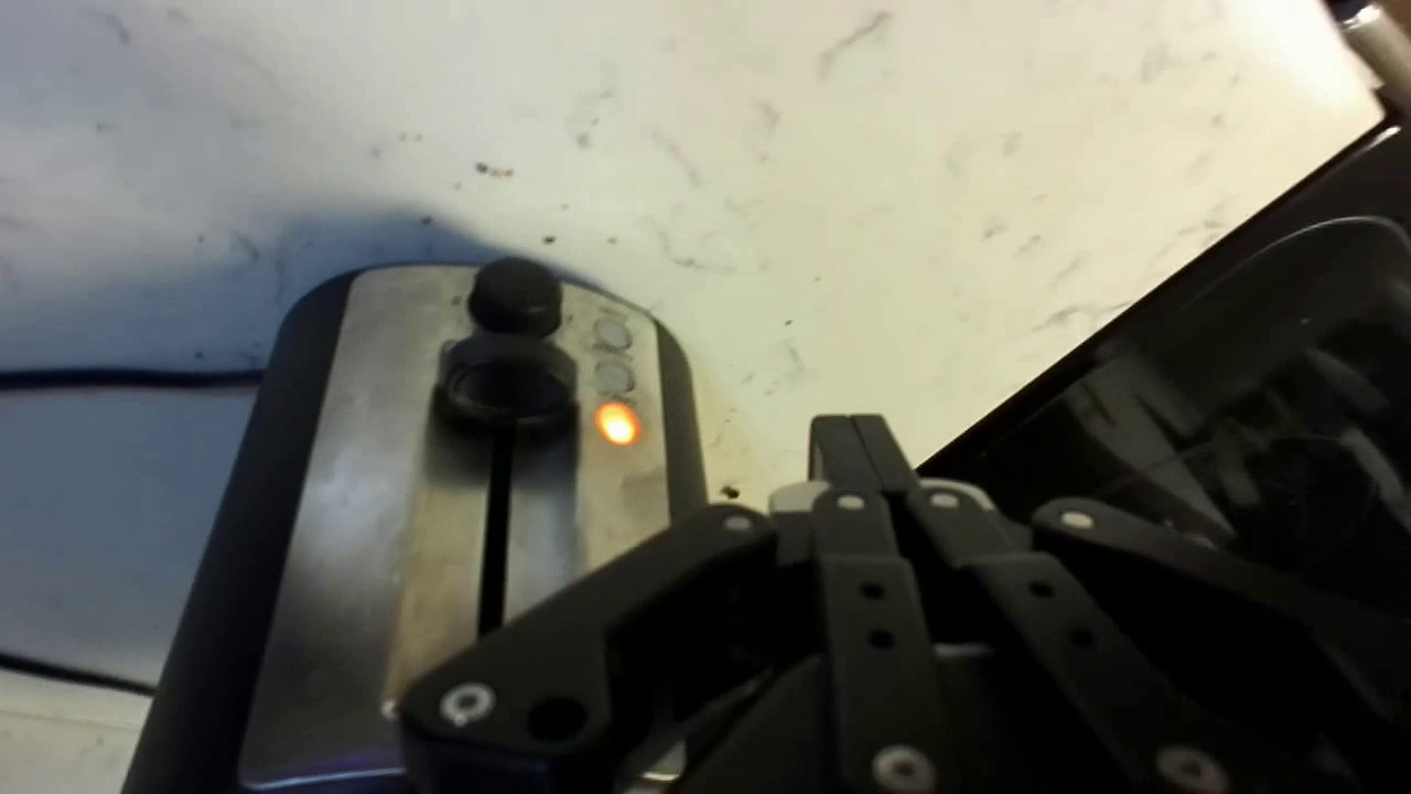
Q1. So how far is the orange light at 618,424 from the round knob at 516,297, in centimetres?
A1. 5.2 centimetres.

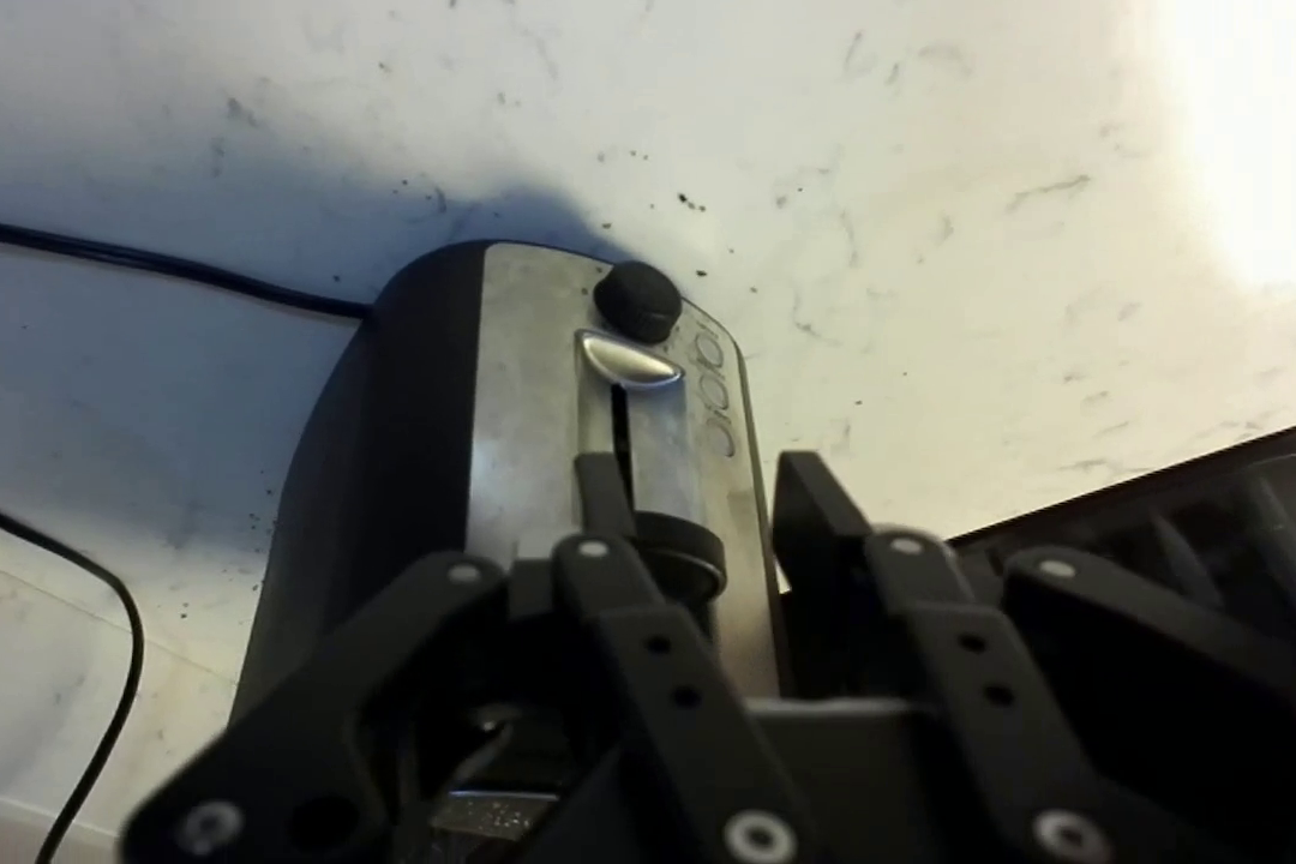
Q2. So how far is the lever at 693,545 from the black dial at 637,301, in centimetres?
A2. 9.1 centimetres.

